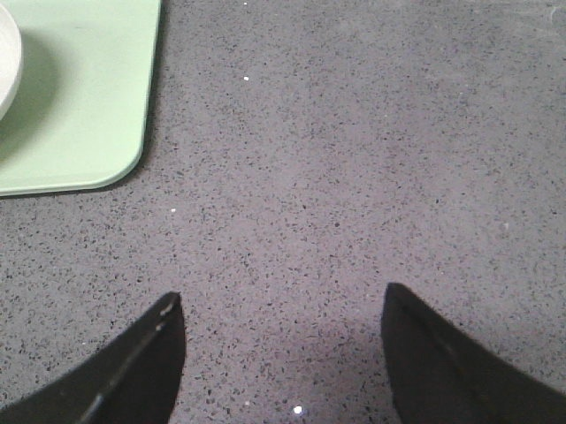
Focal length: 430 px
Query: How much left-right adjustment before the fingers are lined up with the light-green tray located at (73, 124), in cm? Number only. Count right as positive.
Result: -17.6
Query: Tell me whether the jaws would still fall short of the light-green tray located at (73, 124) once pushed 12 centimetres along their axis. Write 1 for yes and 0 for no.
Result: 1
